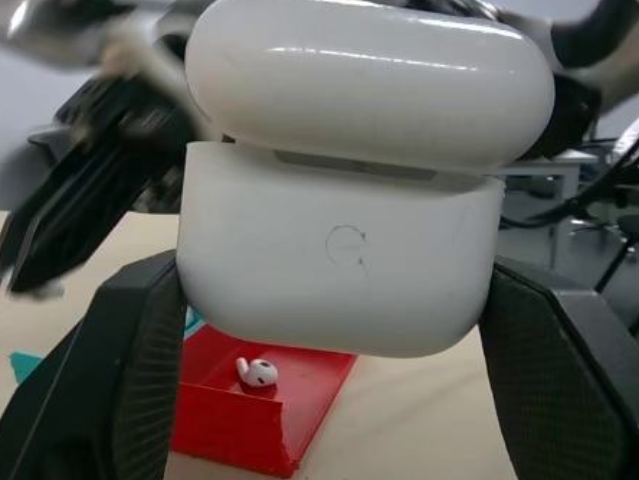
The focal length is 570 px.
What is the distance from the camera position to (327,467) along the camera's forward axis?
26.5cm

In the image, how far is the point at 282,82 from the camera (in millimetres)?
76

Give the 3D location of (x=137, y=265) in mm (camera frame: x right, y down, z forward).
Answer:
(-30, 4, 92)

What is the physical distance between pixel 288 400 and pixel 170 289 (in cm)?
23.6

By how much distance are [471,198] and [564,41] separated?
26.7 cm

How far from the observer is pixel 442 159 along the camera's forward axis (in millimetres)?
83

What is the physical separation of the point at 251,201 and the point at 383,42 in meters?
0.029

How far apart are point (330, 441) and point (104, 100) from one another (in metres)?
0.195

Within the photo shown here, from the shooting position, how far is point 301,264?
0.086 meters

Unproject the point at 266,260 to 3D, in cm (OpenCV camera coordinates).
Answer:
(-0.8, 0.3, 8.6)

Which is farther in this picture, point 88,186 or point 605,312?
point 88,186

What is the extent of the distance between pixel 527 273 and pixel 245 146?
48mm

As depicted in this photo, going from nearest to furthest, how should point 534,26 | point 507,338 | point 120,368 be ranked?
point 120,368 < point 507,338 < point 534,26

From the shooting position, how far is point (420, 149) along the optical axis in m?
0.081

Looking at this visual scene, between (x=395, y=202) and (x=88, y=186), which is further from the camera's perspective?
(x=88, y=186)

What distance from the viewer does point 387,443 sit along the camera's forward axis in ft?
0.939

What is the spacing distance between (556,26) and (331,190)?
0.288 m

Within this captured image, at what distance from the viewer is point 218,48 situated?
78mm

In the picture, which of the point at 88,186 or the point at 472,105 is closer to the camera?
the point at 472,105

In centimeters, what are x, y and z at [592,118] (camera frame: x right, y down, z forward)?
(15.3, -6.8, 32.4)

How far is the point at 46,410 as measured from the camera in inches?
2.38

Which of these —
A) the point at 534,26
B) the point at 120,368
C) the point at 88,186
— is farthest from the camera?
the point at 534,26

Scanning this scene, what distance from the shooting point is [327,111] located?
0.078 m
